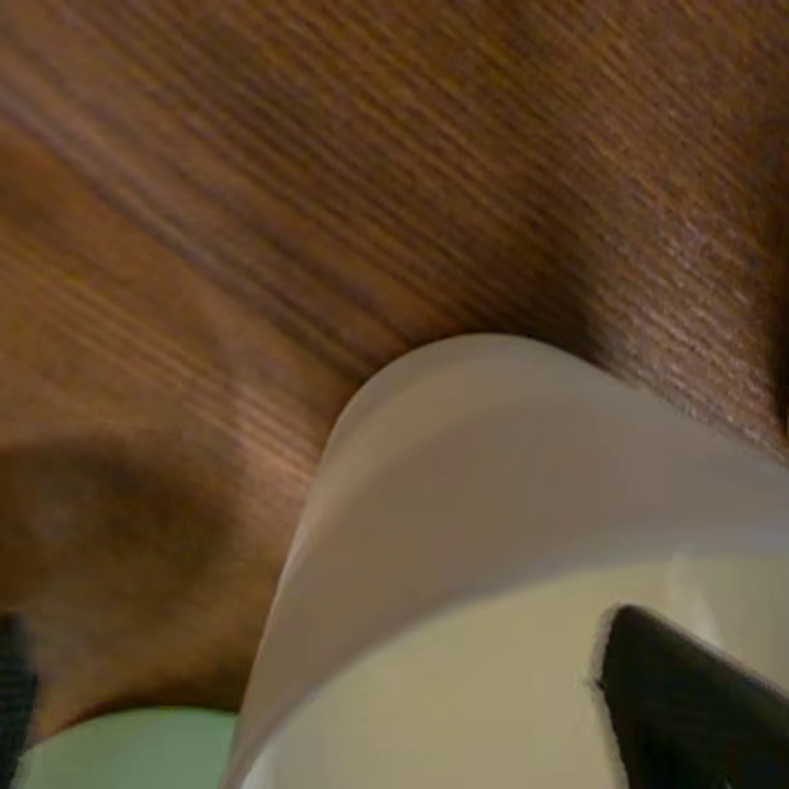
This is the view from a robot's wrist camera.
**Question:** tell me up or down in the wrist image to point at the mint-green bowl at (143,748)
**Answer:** Down.

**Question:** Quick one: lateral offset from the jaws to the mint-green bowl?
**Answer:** Left 3.6 centimetres.

